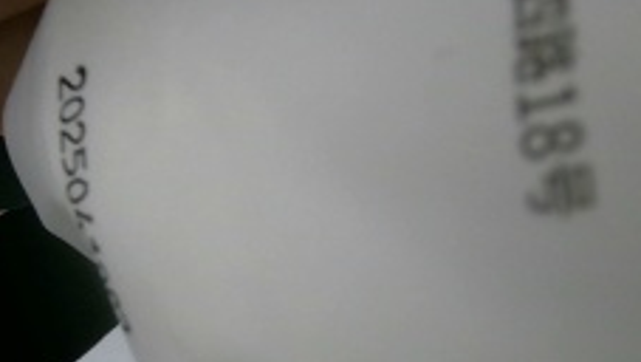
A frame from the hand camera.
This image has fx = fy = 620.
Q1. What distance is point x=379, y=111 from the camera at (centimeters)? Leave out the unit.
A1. 5

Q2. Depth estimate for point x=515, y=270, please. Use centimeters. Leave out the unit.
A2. 4

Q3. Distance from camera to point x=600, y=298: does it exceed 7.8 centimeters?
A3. no

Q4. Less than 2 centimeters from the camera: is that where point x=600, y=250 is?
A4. no

